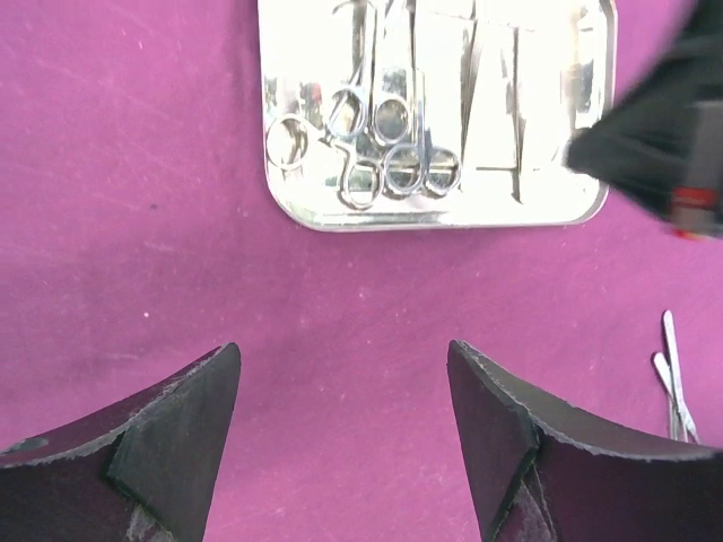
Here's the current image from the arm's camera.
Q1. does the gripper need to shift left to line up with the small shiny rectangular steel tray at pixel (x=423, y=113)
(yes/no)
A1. no

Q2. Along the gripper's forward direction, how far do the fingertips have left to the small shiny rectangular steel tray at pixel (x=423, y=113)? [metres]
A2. 0.165 m

